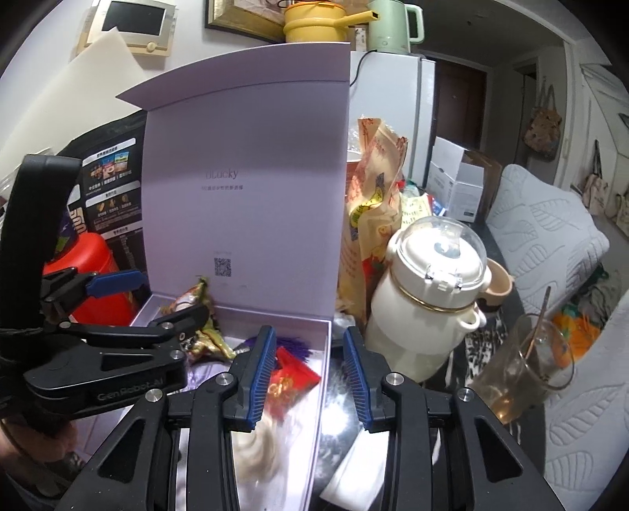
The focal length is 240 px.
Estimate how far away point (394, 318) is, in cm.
18.3
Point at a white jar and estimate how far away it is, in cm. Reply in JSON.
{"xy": [424, 309], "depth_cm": 16.2}
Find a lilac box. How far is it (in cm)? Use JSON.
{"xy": [243, 166], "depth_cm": 19.6}
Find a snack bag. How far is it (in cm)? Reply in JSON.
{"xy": [372, 217], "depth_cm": 19.0}
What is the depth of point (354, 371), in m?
0.092
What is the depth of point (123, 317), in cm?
21.8
